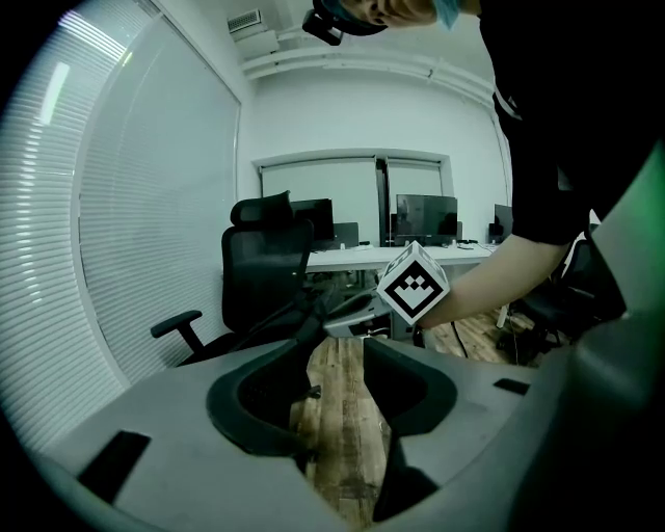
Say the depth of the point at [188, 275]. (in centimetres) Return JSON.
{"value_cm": 78}
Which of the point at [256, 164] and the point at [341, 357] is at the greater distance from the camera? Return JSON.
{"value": "point at [256, 164]"}
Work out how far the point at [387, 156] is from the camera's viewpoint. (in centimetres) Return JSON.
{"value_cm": 164}
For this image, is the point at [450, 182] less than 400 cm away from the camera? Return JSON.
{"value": true}
